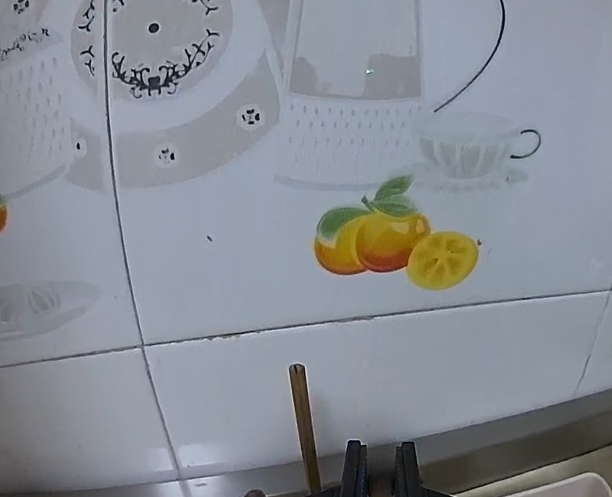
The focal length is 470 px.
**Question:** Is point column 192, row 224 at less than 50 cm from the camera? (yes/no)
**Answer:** Yes.

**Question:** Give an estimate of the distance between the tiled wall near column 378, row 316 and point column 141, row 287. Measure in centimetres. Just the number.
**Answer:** 13.7

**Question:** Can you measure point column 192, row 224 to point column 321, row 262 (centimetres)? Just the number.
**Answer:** 7.2

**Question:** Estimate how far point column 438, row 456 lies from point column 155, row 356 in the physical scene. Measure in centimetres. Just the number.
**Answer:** 21.1

